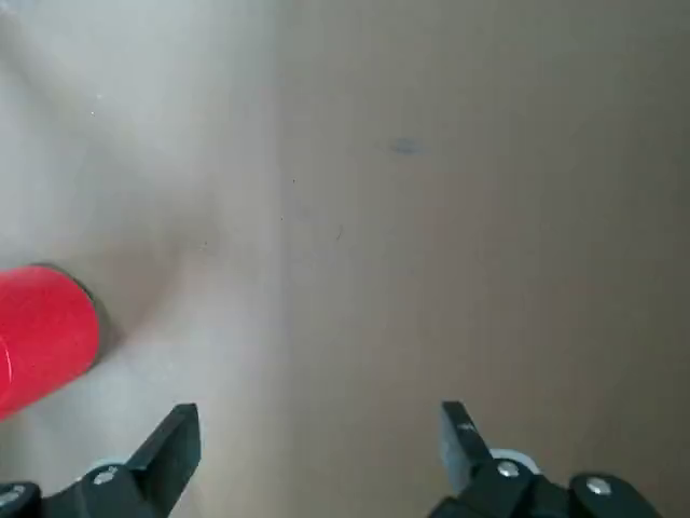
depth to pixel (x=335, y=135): 22.9 inches
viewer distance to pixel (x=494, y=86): 22.5 inches
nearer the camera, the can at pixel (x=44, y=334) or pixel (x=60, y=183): the can at pixel (x=44, y=334)
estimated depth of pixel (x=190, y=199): 23.4 inches
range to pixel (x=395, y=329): 24.0 inches
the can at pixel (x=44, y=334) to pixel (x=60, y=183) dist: 8.8 inches
